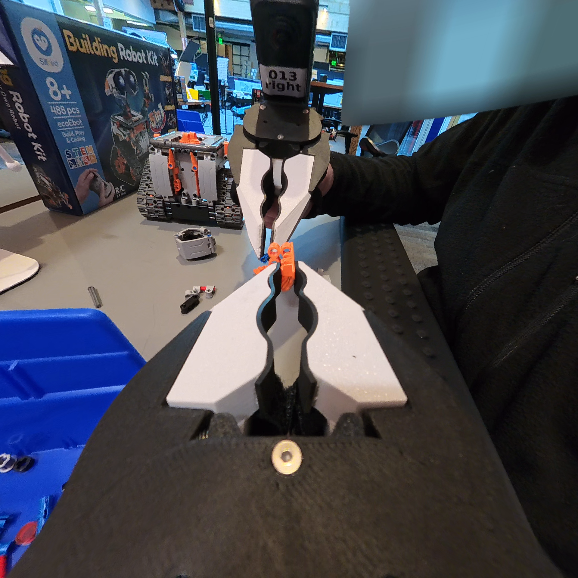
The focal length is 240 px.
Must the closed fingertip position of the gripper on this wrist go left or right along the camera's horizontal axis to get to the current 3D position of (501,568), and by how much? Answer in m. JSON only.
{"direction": "right", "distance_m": 0.032}

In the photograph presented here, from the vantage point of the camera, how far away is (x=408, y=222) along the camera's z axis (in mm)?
440

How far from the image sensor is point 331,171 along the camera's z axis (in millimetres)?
286

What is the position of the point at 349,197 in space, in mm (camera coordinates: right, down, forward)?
(89, -136, 360)

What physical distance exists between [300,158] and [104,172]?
36.5 centimetres

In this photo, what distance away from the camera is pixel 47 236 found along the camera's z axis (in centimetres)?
32.0

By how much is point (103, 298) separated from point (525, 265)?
0.376m

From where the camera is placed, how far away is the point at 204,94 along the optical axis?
10.871 ft

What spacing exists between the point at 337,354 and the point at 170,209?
381 millimetres

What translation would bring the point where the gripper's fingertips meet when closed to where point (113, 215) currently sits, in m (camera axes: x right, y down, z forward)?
(-0.280, -0.102, 0.235)

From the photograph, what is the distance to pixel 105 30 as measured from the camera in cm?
34.3

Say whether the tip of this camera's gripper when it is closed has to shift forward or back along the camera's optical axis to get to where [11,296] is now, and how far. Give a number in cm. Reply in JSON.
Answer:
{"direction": "forward", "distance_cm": 8.4}

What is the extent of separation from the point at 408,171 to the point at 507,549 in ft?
1.477

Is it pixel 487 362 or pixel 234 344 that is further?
pixel 487 362

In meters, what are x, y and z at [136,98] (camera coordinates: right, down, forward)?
(-0.264, -0.329, 0.418)

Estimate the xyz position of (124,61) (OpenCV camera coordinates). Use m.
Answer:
(-0.259, -0.358, 0.382)

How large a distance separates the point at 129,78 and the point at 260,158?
0.381 m

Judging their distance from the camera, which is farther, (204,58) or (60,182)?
(204,58)

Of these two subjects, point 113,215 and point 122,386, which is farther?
point 113,215

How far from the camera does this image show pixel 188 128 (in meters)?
0.743

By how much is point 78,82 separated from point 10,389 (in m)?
0.408

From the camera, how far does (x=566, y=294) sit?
0.156 metres

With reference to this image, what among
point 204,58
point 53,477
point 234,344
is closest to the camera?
point 234,344

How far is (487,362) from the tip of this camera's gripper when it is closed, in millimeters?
174

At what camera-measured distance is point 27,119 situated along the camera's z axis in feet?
0.960

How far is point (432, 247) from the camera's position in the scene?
2.153 meters

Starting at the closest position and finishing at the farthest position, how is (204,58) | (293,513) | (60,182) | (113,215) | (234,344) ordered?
(293,513) < (234,344) < (60,182) < (113,215) < (204,58)
